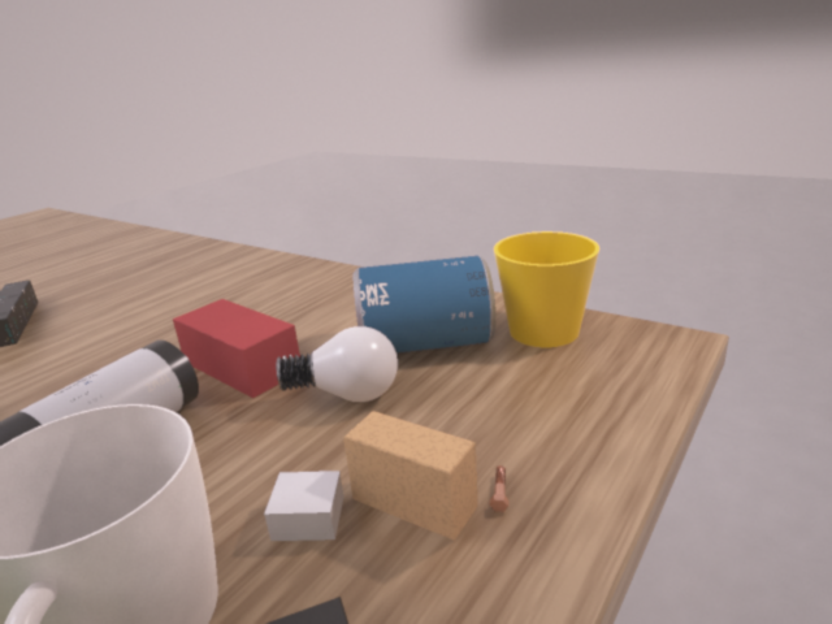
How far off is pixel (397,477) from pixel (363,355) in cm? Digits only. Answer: 11.3
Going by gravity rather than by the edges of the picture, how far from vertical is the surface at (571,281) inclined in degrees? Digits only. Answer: 10
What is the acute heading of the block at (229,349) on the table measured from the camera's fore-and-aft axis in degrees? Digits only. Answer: 48
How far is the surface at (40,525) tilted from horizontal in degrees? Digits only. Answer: 85
